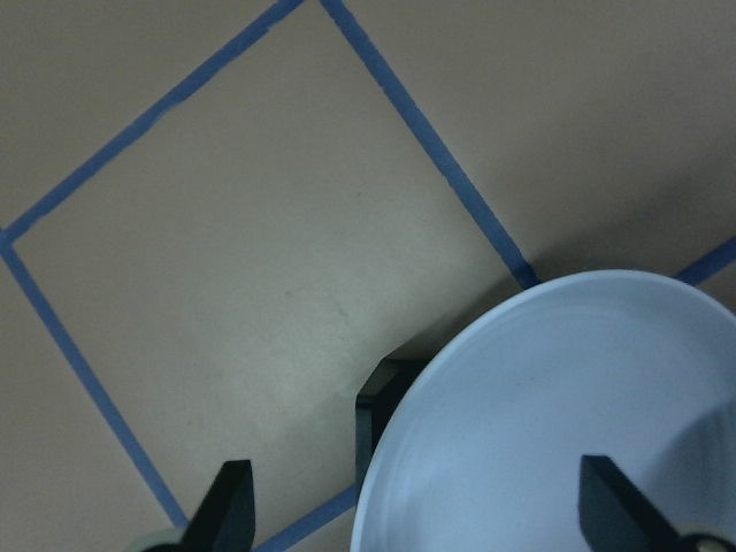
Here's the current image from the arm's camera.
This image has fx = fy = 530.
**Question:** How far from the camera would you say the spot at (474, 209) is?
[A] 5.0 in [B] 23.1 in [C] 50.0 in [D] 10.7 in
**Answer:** [D]

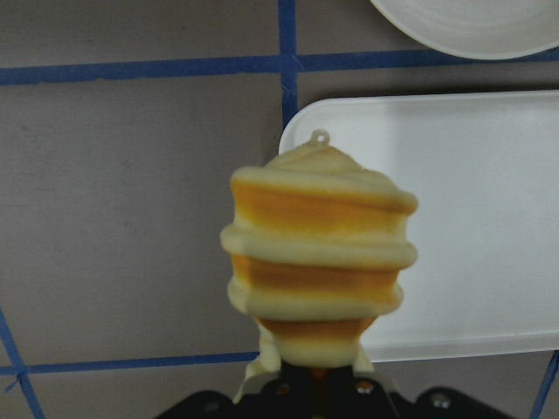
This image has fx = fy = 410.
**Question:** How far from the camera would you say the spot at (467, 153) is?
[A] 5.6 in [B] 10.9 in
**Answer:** [B]

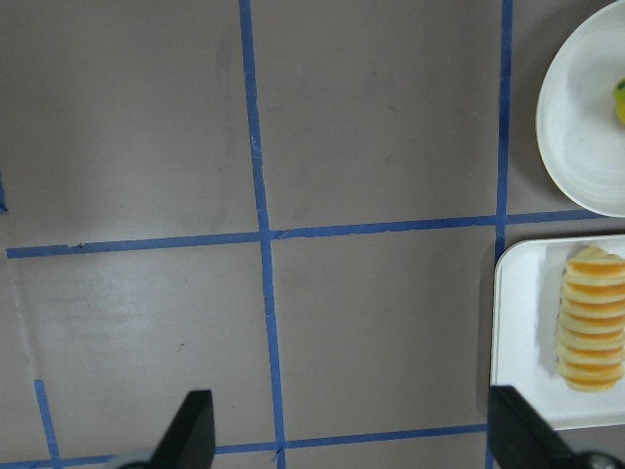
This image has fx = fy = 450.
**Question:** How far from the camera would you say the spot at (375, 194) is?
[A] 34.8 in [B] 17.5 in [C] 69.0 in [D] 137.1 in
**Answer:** [B]

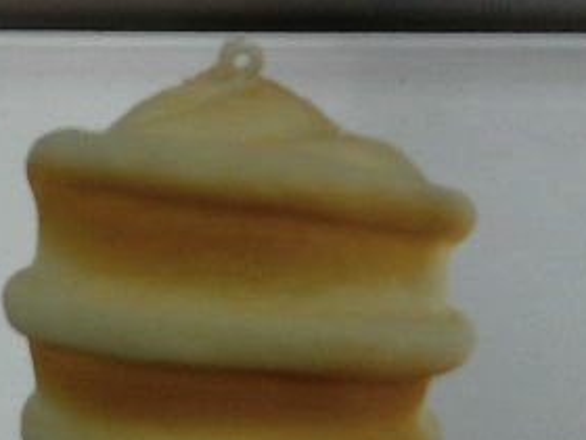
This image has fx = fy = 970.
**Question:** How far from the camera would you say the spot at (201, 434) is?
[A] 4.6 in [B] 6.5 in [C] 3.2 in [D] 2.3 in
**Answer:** [A]

